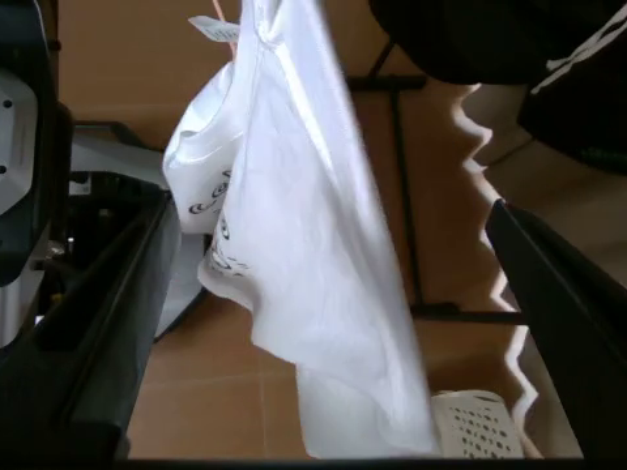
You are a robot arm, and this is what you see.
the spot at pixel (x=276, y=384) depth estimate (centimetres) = 116
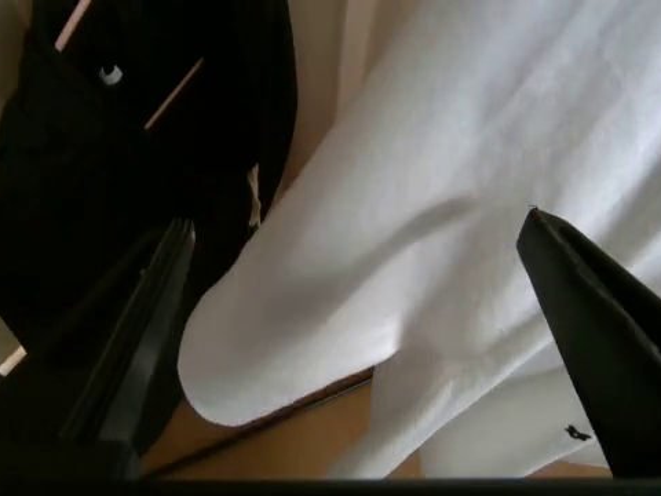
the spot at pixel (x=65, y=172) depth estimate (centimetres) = 29
